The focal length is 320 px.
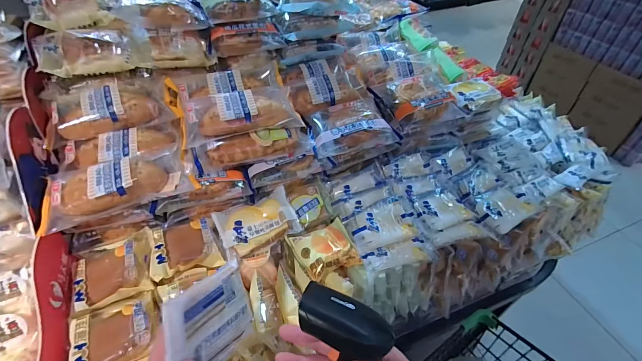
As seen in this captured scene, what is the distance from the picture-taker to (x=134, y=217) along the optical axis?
0.545 m

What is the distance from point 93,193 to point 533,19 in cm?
270.9

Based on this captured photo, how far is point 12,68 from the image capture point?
0.551m

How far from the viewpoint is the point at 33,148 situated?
0.521 metres

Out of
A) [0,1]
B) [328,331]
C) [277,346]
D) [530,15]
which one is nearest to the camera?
[328,331]

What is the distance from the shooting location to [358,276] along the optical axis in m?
0.541

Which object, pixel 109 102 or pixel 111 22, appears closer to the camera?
pixel 109 102

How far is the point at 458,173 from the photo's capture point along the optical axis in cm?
68.2

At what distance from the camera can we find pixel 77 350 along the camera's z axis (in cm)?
41.9

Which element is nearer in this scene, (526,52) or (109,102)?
(109,102)

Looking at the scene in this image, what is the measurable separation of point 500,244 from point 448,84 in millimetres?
373

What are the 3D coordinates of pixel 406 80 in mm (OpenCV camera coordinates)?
(178, -208, 667)

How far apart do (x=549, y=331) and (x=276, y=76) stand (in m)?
1.936

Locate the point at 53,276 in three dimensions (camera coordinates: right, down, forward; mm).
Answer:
(-385, 138, 459)

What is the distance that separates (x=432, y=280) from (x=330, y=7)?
584mm

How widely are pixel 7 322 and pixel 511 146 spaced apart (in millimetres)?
947

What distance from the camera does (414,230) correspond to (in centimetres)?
57.1

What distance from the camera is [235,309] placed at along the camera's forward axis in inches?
14.37

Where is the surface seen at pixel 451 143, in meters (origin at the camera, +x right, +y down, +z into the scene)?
(0.283, -0.082, 0.695)

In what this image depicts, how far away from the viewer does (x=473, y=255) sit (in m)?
0.579

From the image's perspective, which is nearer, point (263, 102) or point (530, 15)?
point (263, 102)

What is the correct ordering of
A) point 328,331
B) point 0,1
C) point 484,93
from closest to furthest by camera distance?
point 328,331 < point 484,93 < point 0,1

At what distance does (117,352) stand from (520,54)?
2.846 m
